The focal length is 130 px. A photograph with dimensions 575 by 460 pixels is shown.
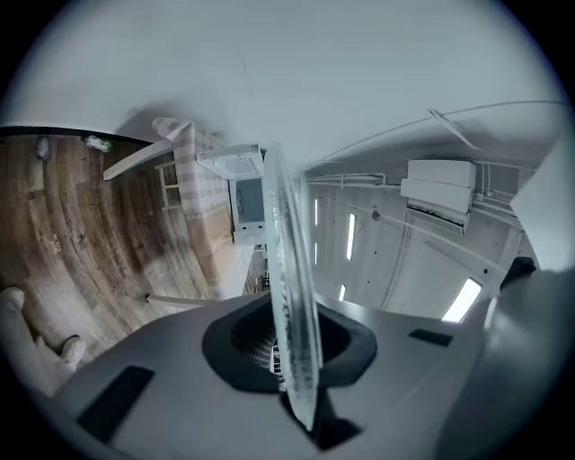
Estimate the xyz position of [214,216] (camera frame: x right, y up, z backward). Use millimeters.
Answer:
(-352, 47, -596)

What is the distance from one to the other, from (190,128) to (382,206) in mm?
3806

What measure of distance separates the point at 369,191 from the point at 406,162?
1.618 meters

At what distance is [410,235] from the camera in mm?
2001

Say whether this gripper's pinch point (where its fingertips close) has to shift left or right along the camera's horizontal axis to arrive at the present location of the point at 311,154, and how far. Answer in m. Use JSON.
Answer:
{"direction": "right", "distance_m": 0.412}

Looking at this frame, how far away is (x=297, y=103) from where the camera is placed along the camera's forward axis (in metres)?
0.665

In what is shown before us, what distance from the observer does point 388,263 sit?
287.2 cm

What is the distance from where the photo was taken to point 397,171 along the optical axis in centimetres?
216.0

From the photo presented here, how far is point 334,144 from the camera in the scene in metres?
1.618

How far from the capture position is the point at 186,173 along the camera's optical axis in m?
0.427

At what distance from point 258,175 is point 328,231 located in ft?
17.548

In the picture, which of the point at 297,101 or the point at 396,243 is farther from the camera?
the point at 396,243

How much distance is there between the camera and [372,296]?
3423mm

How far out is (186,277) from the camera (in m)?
1.195

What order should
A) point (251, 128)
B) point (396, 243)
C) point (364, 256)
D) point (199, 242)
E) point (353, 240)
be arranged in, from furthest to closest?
point (364, 256) > point (353, 240) > point (396, 243) > point (251, 128) > point (199, 242)

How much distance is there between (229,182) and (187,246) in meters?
1.006

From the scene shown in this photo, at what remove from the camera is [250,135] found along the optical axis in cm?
115.5

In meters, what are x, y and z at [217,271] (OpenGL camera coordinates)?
(-0.330, -0.211, -0.575)

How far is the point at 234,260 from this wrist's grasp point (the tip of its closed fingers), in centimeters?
81.1

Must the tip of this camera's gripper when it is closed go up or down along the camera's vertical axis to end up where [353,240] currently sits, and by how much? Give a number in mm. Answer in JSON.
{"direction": "down", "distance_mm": 295}

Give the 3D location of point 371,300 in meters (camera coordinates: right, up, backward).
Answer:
(2.528, -2.251, -3.448)

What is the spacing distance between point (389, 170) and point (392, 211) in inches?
37.52

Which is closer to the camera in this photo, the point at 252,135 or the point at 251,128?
the point at 251,128

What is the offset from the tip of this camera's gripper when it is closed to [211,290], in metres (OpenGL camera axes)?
(-0.399, -0.273, -0.489)

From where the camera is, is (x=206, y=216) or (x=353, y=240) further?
(x=353, y=240)

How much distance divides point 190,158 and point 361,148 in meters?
2.224

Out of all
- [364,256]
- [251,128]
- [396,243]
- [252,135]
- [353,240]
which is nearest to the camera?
[251,128]
